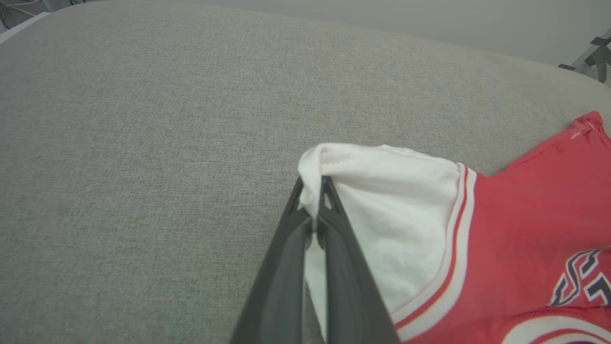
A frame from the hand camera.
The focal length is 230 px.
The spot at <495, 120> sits 10.1 inches from the camera.
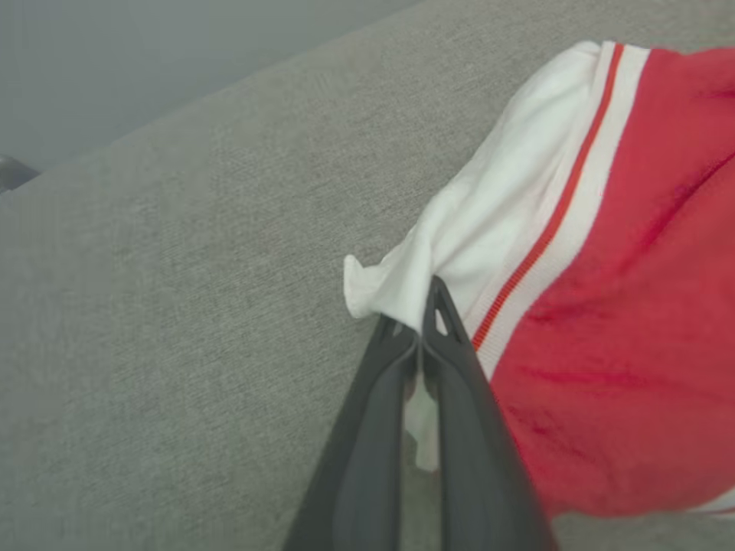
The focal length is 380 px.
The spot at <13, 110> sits 16.8 inches from the camera.
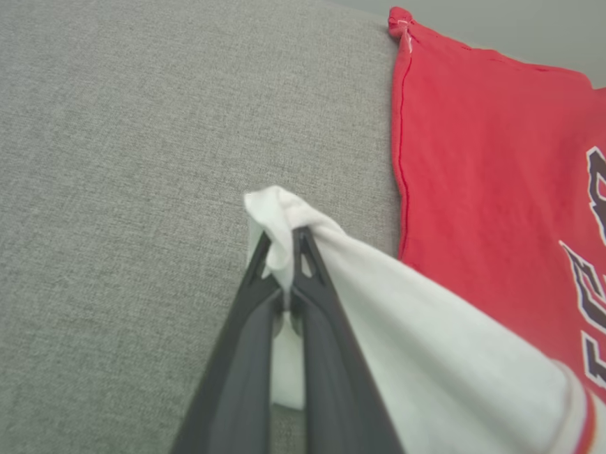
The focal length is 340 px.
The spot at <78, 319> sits 4.7 inches from the camera.
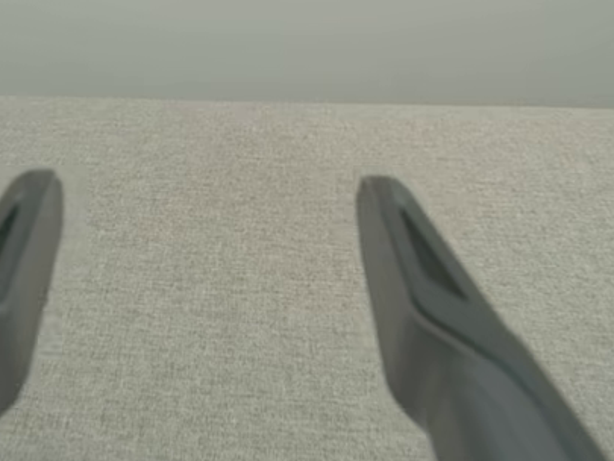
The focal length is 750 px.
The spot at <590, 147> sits 17.7 inches from the camera.
